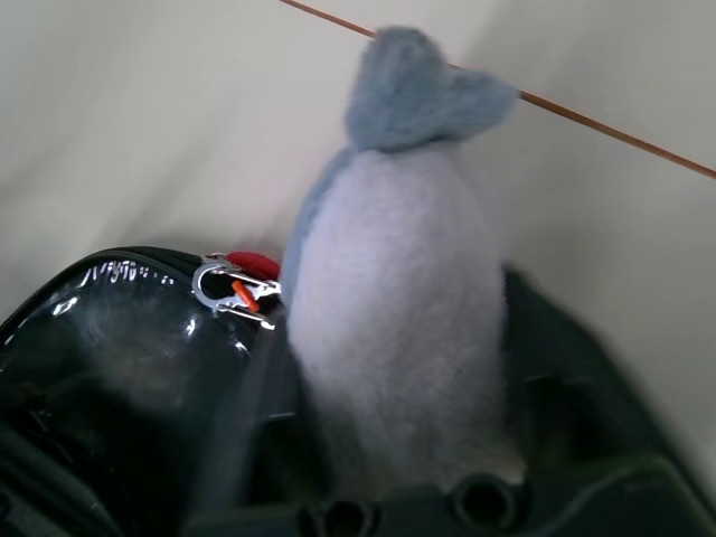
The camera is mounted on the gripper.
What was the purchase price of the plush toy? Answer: Cannot tell from the photo
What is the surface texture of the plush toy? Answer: Soft and fuzzy
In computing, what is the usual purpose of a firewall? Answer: Filtering network traffic
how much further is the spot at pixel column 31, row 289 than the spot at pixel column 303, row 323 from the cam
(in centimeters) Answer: About 11.6 cm
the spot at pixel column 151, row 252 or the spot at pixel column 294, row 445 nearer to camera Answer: The spot at pixel column 294, row 445
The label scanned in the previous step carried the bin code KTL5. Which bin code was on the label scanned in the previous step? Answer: KTL5
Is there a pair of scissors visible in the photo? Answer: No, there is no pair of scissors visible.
